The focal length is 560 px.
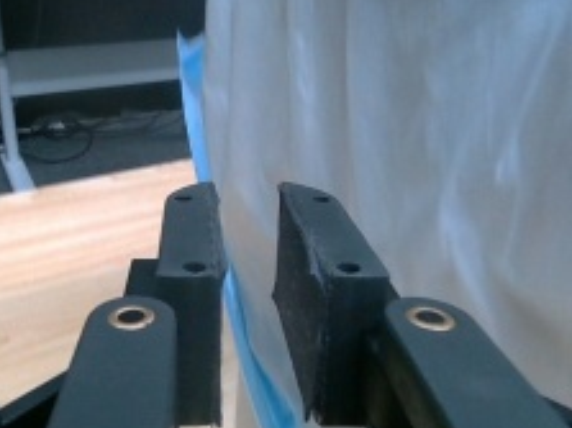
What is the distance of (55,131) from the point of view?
1996mm

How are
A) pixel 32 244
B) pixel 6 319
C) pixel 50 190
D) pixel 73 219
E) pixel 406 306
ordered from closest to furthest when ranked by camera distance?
pixel 406 306 → pixel 6 319 → pixel 32 244 → pixel 73 219 → pixel 50 190

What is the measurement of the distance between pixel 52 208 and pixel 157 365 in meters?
0.410

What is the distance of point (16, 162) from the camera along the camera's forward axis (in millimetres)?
1671

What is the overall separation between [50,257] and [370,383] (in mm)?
347

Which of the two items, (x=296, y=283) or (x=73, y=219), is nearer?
(x=296, y=283)

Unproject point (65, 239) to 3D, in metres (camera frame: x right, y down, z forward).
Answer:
(-0.166, 0.020, 0.401)

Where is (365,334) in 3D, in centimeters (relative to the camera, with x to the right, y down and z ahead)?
(1.1, 1.7, 8.2)

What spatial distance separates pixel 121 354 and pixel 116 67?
1922mm

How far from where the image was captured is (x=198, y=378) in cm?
8.1

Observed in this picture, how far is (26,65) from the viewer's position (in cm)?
164.2

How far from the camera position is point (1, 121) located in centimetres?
175.7

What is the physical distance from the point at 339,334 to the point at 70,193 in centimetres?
42.2

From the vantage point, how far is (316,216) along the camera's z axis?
9.7 cm

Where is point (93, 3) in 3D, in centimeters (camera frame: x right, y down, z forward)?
(-62.3, -68.6, 172.2)

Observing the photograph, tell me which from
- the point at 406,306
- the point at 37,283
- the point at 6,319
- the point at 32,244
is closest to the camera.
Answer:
the point at 406,306

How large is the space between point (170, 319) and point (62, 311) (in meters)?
0.299

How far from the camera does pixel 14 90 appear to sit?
65.24 inches

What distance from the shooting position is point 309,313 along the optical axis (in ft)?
0.287

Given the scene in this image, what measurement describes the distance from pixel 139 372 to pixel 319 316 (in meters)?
0.031

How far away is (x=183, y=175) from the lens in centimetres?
51.0

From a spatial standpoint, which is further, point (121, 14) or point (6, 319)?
point (121, 14)
